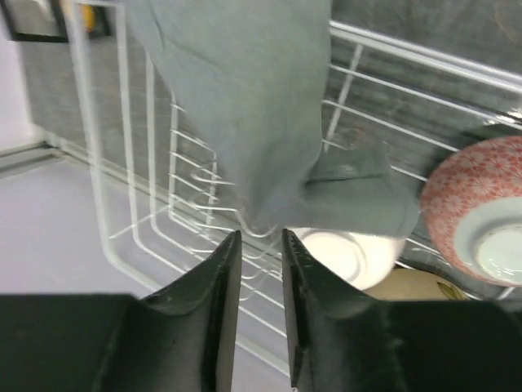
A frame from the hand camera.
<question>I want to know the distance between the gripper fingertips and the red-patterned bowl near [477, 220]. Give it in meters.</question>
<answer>About 0.151m.</answer>
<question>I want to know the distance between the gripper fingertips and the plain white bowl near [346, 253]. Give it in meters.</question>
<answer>About 0.135m.</answer>
